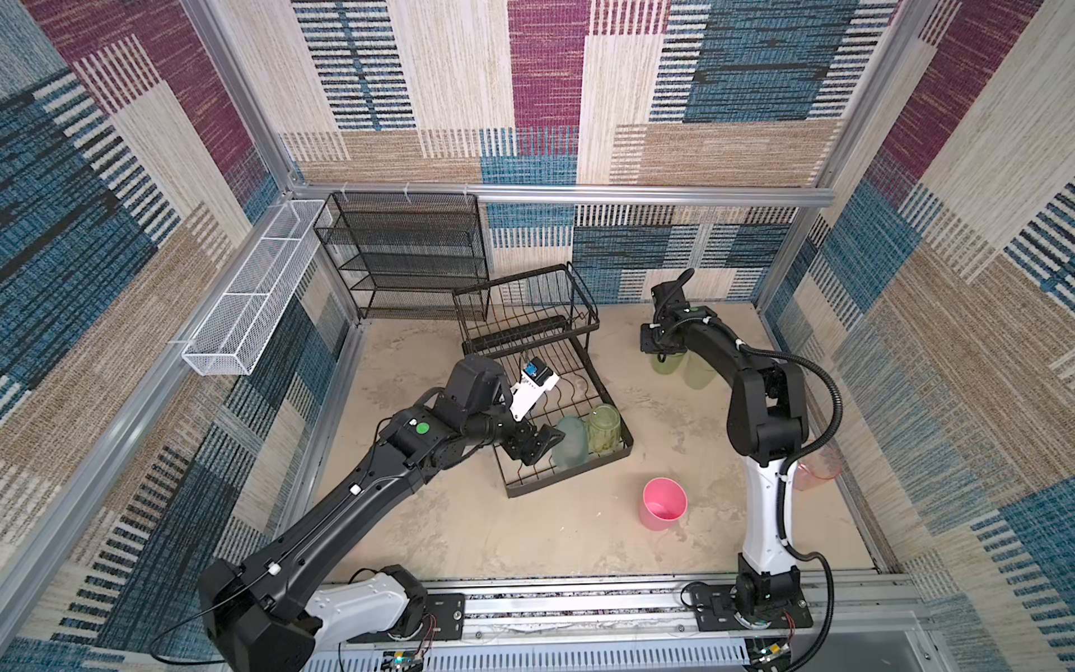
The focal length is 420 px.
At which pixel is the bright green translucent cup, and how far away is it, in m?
(604, 419), 0.891 m
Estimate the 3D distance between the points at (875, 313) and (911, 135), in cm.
32.4
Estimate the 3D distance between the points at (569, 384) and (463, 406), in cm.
53.2
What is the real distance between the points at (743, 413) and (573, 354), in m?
0.54
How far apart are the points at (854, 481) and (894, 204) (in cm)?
57.3
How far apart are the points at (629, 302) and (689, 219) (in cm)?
30.0
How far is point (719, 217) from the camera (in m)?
1.06
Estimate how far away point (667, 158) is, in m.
0.94
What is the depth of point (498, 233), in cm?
108.5
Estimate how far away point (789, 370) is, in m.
0.60
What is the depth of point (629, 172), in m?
0.97
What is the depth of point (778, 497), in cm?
61.6
